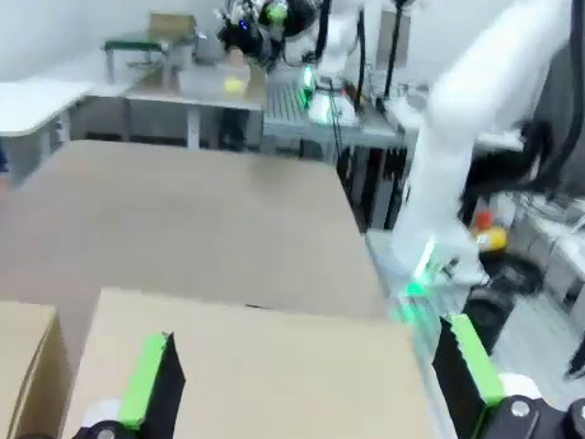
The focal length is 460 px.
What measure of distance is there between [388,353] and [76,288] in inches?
14.53

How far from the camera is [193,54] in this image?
207.1 cm

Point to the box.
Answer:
(257, 339)

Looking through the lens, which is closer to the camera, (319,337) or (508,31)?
(319,337)

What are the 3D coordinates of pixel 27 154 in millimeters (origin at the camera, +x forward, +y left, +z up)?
(1202, 784, 192)

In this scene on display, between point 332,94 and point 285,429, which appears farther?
point 332,94

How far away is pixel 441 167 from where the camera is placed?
0.792 meters

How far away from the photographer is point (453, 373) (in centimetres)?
12.0

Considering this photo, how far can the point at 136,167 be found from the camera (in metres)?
0.847

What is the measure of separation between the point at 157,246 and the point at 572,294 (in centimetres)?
82.2

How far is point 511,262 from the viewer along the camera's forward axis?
37.27 inches

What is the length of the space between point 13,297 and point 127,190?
32.4 cm

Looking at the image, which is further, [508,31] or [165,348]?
[508,31]

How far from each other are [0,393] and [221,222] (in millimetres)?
474

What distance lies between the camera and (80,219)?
647mm

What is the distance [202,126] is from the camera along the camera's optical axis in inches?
72.83

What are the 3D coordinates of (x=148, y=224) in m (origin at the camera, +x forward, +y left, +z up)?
(0.670, 0.217, -0.008)

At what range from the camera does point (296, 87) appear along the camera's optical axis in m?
2.501
